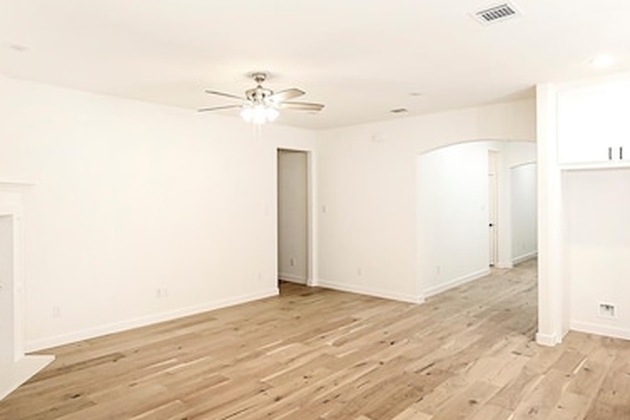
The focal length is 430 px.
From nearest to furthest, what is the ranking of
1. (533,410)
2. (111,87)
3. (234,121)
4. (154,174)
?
(533,410) < (111,87) < (154,174) < (234,121)

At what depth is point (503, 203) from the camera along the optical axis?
953 centimetres

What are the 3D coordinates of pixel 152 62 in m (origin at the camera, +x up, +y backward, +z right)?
(1.28, -3.55, -1.43)

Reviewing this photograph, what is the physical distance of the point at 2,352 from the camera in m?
3.80

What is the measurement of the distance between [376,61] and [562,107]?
2.30m

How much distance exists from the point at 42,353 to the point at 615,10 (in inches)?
216

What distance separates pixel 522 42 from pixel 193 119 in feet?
12.8

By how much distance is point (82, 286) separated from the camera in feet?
14.8

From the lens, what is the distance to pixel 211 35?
3007 millimetres

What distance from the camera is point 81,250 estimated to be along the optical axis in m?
4.51

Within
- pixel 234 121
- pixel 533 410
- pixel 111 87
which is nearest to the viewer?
pixel 533 410

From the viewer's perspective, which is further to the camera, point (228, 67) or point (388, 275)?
point (388, 275)

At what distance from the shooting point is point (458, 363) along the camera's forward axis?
13.9 feet

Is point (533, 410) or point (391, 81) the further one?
point (391, 81)

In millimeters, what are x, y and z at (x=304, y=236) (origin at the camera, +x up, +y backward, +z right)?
(-479, -7869, -232)

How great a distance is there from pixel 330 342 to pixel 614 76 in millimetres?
3902

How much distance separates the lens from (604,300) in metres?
5.25

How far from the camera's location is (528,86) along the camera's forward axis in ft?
15.7

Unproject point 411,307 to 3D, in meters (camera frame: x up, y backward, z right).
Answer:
(-1.36, -6.28, 1.33)

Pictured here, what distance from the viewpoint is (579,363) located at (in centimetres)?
433

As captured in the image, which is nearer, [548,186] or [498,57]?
[498,57]

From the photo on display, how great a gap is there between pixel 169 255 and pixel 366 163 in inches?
134

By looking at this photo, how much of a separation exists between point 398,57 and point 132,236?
3.57 meters
